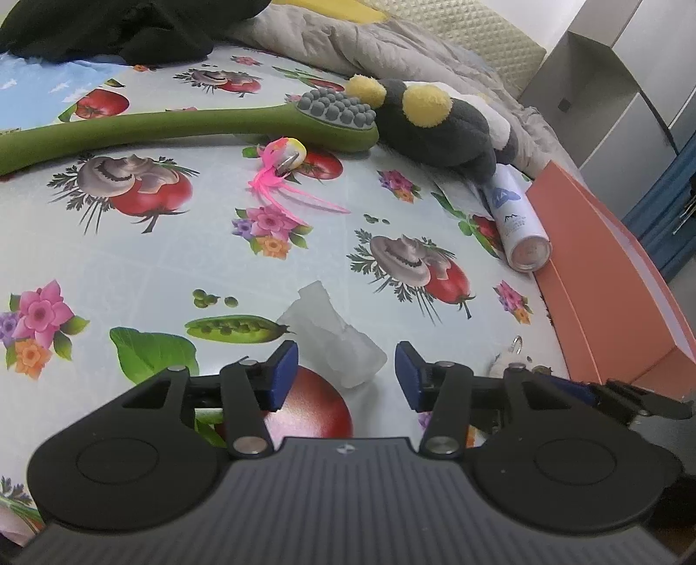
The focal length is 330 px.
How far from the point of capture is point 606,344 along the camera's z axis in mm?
247

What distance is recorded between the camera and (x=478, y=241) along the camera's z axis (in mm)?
374

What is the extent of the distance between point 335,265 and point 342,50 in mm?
552

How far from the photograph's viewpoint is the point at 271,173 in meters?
0.278

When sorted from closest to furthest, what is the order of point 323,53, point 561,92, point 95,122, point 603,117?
1. point 95,122
2. point 323,53
3. point 603,117
4. point 561,92

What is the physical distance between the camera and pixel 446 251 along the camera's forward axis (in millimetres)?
323

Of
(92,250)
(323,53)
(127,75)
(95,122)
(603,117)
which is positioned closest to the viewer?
(92,250)

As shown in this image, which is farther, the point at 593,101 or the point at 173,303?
the point at 593,101

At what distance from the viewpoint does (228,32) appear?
50.0cm

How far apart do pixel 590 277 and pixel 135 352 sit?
41.5cm

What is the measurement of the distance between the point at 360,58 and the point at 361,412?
65.2cm

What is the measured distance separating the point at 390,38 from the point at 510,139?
0.705 m

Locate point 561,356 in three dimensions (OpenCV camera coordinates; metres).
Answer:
(0.236, 0.090, 0.295)

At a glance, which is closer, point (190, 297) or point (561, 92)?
point (190, 297)

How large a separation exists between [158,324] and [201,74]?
1.305 ft

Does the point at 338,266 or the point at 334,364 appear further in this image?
the point at 338,266

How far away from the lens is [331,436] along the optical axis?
0.155m

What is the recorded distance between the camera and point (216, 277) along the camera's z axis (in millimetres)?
189

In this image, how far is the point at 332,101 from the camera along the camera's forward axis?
340mm

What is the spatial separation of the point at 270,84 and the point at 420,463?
500 millimetres

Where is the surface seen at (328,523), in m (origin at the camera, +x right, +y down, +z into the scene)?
(-0.003, 0.038, 0.039)

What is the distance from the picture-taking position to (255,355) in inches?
6.61

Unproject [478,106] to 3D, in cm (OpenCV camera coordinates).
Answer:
(21.0, -26.9, 44.1)
